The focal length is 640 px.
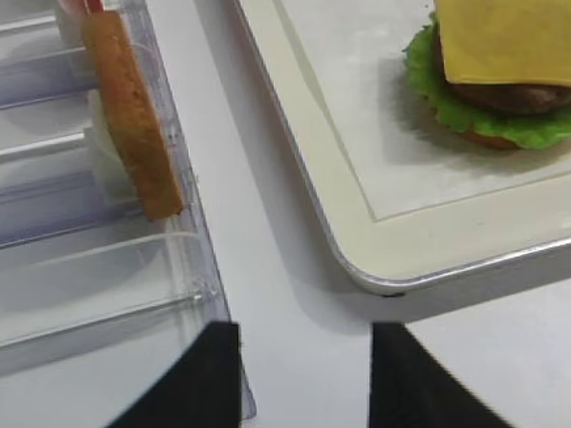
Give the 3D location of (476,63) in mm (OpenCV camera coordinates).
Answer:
(100, -79, 335)

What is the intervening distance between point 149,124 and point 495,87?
182 millimetres

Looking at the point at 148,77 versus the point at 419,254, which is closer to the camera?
the point at 419,254

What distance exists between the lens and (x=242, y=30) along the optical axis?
0.428 meters

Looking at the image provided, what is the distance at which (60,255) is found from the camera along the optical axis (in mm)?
331

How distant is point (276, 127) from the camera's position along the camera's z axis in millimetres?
378

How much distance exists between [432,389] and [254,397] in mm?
207

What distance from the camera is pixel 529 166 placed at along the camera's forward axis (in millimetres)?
355

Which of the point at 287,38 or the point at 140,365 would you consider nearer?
the point at 140,365

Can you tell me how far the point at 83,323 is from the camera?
30.9cm

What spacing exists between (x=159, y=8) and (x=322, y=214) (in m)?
0.212

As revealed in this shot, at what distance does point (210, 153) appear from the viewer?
0.367 m

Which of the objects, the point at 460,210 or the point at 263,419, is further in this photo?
the point at 460,210

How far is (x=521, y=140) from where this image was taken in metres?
0.339

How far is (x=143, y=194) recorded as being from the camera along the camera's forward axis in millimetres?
288

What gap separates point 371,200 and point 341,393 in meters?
0.107

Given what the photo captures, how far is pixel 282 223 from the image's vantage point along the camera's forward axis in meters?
0.339

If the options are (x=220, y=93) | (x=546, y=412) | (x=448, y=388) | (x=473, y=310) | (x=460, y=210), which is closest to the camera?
(x=448, y=388)

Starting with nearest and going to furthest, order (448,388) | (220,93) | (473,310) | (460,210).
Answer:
(448,388) → (473,310) → (460,210) → (220,93)

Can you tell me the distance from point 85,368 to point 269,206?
122 mm

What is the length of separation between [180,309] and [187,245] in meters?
0.036

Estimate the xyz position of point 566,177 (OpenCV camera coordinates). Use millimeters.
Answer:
(154, -20, 350)

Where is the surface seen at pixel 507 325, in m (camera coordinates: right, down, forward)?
(0.106, 0.053, 0.304)
